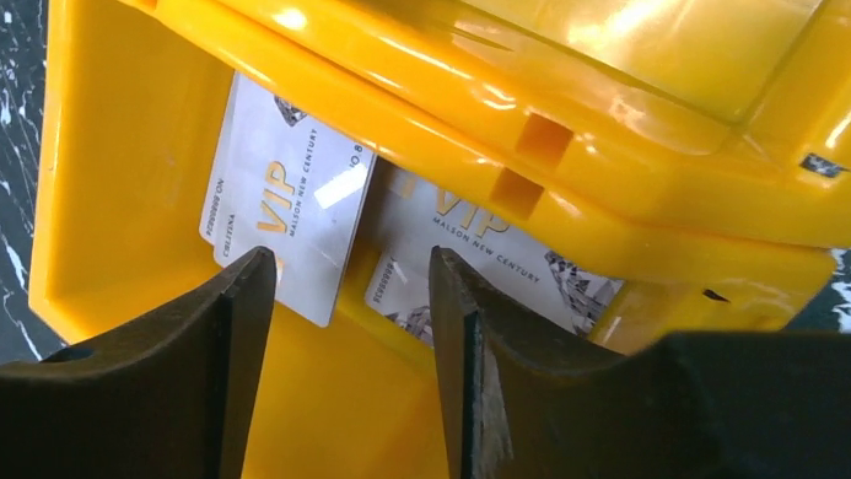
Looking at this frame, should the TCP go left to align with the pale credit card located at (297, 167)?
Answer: Yes
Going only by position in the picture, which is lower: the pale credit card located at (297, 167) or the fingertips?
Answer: The fingertips
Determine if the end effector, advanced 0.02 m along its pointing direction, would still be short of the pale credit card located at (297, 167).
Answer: Yes
